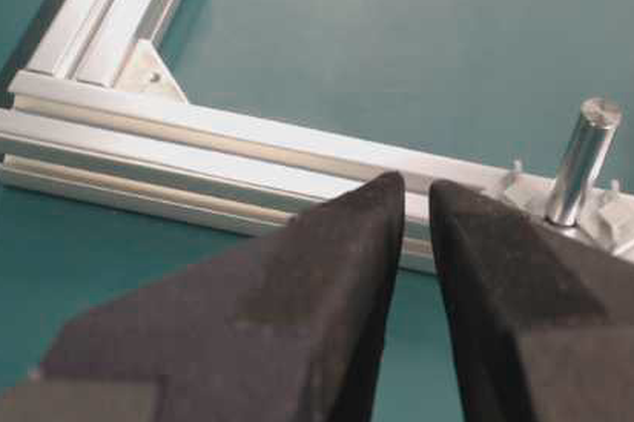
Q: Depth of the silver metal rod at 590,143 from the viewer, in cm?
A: The camera is 30.0 centimeters from the silver metal rod at 590,143.
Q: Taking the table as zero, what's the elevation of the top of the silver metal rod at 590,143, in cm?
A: It reaches 7.6 centimeters.
